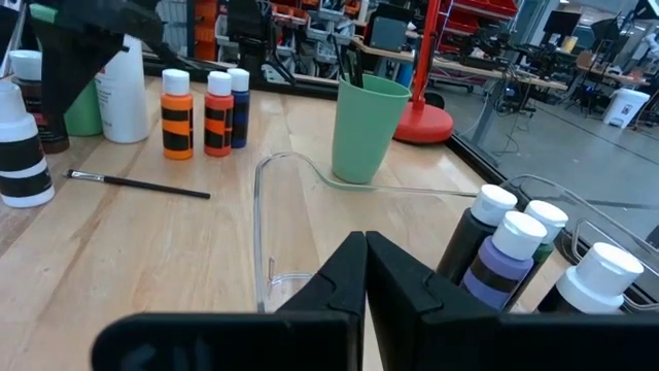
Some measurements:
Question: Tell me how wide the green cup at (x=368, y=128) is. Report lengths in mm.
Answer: Somewhere near 70 mm.

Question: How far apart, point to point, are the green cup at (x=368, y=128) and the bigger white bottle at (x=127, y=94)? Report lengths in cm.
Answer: Close to 27.0 cm.

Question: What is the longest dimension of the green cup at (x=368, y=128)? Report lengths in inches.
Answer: around 5.4 in

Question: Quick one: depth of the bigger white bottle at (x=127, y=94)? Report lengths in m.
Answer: I'd say 0.365 m.

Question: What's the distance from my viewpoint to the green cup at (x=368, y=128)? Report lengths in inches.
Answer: The camera is 15.2 in from the green cup at (x=368, y=128).

